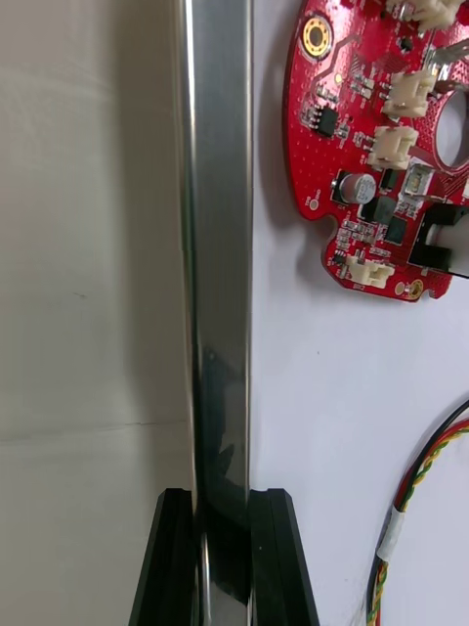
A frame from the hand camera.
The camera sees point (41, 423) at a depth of 116 millimeters.
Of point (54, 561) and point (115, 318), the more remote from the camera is point (54, 561).
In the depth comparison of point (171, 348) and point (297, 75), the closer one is point (297, 75).
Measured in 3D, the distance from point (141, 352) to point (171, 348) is 9 millimeters.
